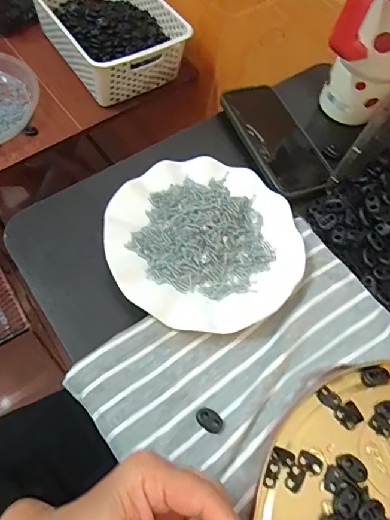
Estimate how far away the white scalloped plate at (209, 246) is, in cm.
42.4
